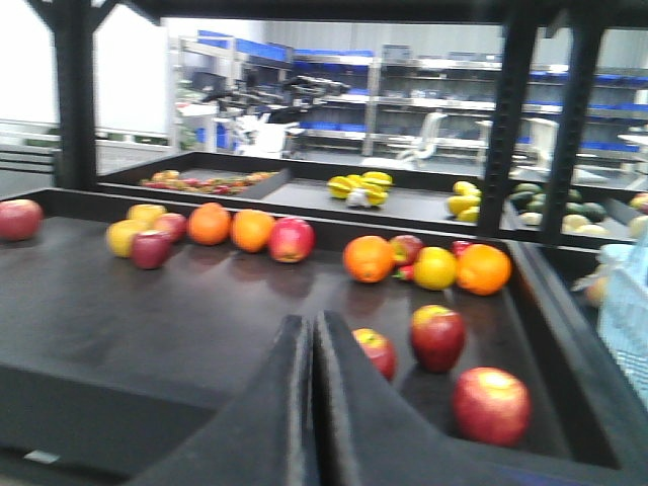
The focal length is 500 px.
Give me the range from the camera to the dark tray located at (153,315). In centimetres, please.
78.5 cm.
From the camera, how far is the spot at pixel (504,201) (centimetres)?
108.1 cm.
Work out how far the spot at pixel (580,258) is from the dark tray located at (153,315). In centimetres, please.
83.0 cm.
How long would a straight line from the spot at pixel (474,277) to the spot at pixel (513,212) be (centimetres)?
43.4 cm.
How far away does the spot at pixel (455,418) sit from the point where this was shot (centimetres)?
57.5 cm.
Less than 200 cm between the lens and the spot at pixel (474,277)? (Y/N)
Y.
